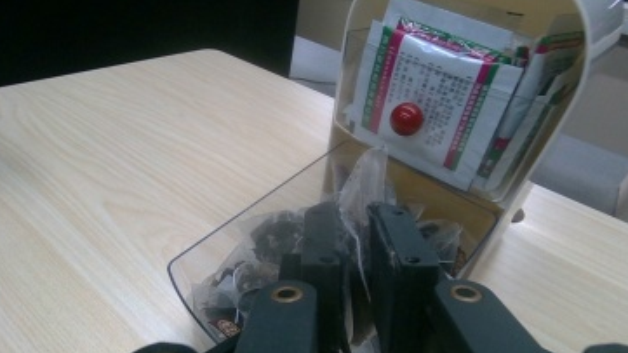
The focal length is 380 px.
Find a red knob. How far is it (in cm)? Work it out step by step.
Position in the image: (406, 119)
Endpoints: (390, 119), (423, 119)
Size in the image = 423 − 390 = 33 px
Physical size ≈ 1.7 cm
Depth = focal length × physical size / size in the image = 380 × 1.7 / 33 = 19.6 cm
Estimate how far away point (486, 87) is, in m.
0.178
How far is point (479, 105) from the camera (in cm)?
18.3
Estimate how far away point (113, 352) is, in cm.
22.3
